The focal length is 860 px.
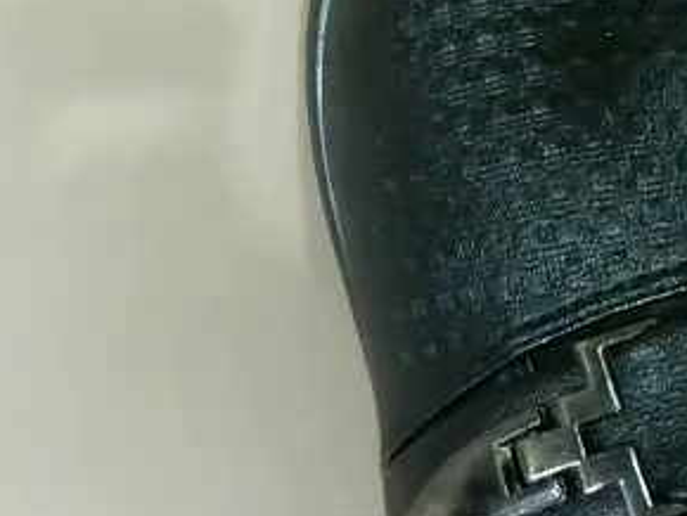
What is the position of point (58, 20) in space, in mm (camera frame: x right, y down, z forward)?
(-49, -42, 141)

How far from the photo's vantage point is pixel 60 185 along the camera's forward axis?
0.149 m

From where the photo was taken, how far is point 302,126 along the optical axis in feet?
0.512

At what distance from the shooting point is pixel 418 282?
0.124 metres

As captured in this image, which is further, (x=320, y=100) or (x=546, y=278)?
(x=320, y=100)

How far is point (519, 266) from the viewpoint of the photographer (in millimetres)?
111

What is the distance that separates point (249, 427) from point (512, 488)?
76mm

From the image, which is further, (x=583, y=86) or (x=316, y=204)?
(x=316, y=204)

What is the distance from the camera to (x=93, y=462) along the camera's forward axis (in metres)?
0.163

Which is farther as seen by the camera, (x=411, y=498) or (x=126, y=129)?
(x=126, y=129)

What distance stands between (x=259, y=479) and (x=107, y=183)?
0.223 feet

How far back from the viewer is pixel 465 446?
11.2cm

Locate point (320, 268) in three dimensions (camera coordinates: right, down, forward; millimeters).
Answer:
(-4, 2, 164)

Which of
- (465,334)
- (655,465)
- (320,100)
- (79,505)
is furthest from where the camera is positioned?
(79,505)

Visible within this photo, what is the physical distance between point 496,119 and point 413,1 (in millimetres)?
23

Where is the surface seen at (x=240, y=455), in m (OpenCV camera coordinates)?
(-0.021, 0.040, 0.170)

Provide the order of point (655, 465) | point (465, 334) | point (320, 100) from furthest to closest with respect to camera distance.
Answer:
point (320, 100) → point (465, 334) → point (655, 465)

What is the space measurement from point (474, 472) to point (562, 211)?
3.6cm

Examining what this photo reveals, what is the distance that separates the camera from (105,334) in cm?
15.8

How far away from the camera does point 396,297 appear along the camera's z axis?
128 mm

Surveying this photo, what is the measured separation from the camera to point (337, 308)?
0.167 m

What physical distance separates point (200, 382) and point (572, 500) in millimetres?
86
